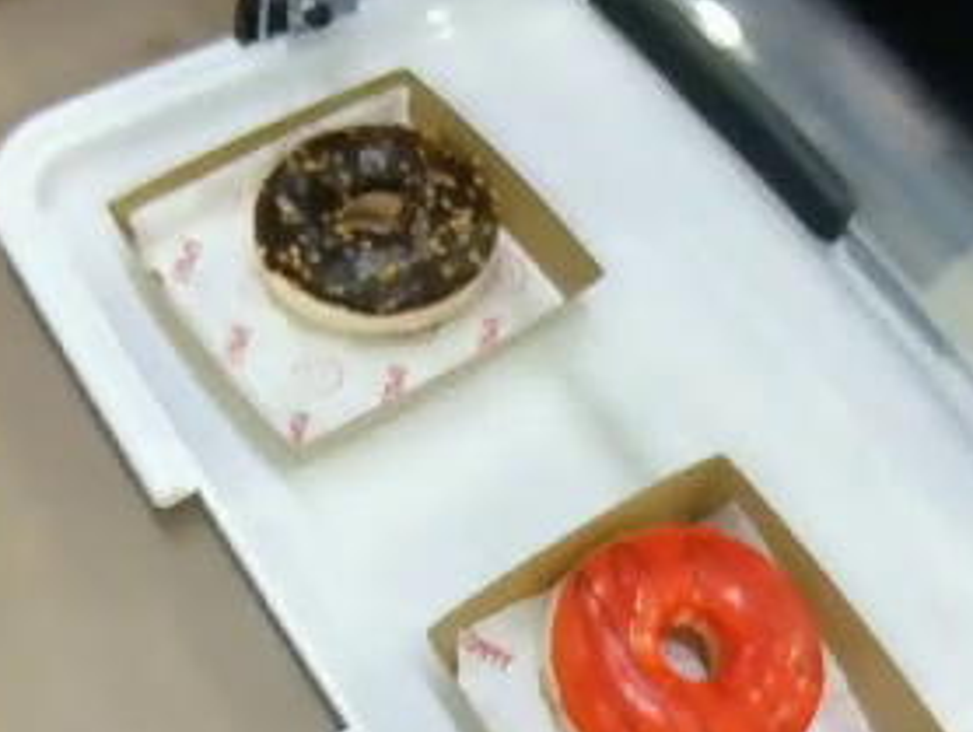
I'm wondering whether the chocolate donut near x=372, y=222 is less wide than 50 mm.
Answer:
No
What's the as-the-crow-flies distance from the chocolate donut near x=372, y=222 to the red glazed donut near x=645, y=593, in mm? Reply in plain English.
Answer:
I get 177 mm.
